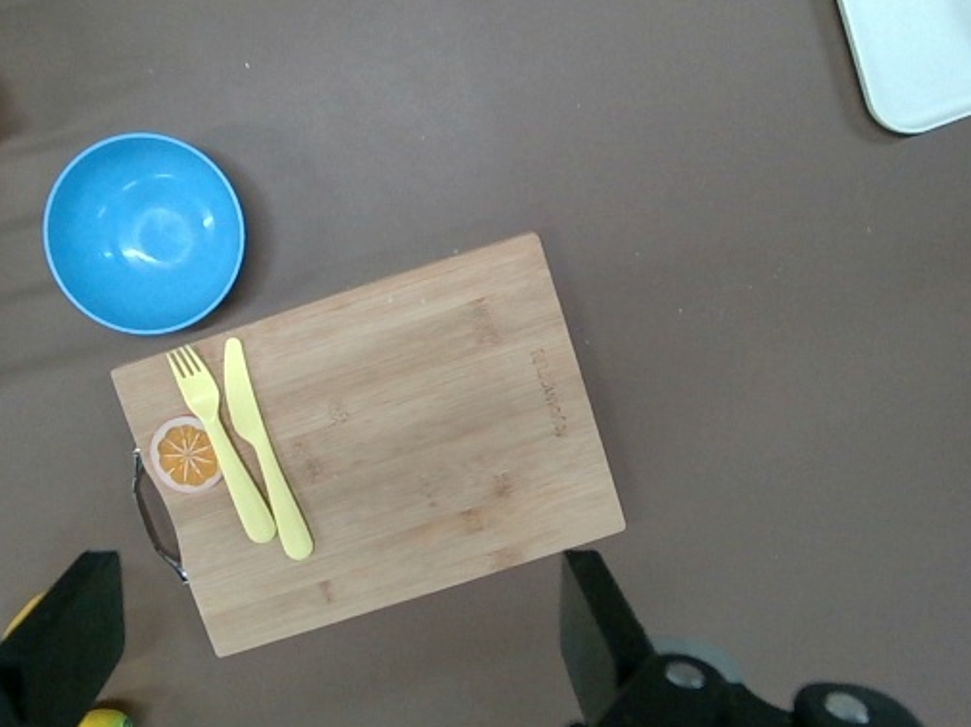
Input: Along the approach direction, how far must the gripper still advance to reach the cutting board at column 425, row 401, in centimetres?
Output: 37.8cm
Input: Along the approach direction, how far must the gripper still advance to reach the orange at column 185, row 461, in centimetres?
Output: 37.3cm
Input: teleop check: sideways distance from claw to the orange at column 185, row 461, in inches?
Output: 5.5in to the left
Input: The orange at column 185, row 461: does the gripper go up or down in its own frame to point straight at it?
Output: down
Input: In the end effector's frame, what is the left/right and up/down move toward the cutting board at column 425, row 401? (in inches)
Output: 1.4in to the right, 2.2in down
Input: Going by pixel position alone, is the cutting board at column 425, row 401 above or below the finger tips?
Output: above
